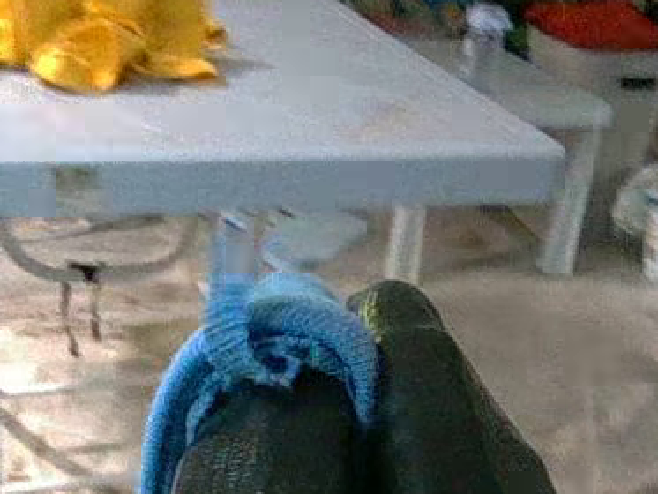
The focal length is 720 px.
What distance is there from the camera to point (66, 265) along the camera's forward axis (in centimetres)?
92.9

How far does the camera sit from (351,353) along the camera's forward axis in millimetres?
71

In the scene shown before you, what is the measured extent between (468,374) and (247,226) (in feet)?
2.682

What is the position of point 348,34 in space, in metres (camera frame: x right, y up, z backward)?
(0.021, 0.255, -0.886)

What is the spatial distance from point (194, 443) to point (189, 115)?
1.634 ft

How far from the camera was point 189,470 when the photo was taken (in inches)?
2.53

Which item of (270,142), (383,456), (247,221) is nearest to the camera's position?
(383,456)

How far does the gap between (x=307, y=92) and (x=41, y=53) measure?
0.223m

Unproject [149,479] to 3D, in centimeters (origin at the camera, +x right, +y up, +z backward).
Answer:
(-2.1, -2.6, -7.9)

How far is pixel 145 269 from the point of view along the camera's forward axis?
3.096 ft

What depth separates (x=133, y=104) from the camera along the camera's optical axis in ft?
1.822

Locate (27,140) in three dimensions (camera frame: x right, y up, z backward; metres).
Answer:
(-0.201, 0.071, -0.469)

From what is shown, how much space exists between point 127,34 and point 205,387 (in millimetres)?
588

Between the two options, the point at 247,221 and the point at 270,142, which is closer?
the point at 270,142

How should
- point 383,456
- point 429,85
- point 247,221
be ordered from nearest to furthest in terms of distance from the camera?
1. point 383,456
2. point 429,85
3. point 247,221

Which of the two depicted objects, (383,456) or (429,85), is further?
(429,85)

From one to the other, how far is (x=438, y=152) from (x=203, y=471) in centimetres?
48.3

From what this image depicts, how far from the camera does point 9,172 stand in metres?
0.445

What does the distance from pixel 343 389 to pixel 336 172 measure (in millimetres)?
443

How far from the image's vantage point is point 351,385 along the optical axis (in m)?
0.069

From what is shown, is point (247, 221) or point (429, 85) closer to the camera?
point (429, 85)

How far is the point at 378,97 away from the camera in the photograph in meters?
0.637

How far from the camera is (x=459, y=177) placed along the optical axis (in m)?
0.542
